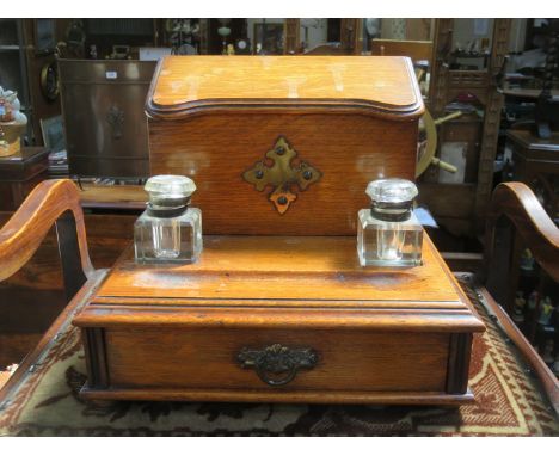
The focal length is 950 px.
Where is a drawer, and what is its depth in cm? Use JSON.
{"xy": [280, 363], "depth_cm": 81.7}
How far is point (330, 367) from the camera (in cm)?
82.4
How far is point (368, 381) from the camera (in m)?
0.828
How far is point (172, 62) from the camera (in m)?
0.985
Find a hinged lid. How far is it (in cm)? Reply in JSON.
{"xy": [284, 85], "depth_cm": 94.1}
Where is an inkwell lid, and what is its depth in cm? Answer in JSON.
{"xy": [169, 193], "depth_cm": 88.0}
